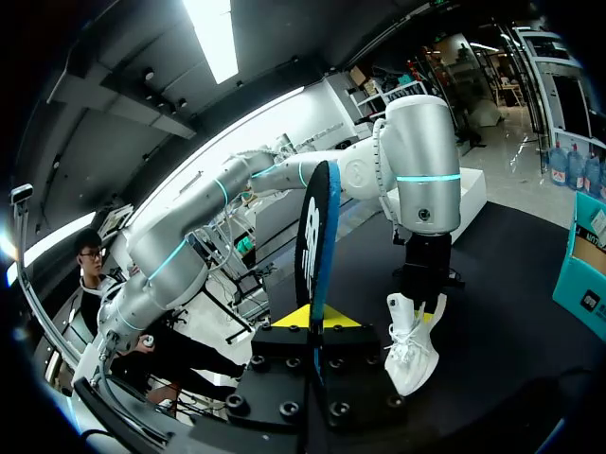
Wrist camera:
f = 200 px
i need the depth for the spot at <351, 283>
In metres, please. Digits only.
0.70
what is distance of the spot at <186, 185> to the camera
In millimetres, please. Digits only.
1692
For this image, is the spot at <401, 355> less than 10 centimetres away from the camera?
no
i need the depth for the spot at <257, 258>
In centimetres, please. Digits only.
136
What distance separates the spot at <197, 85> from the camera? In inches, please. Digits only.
92
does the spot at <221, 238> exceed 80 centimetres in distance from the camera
yes
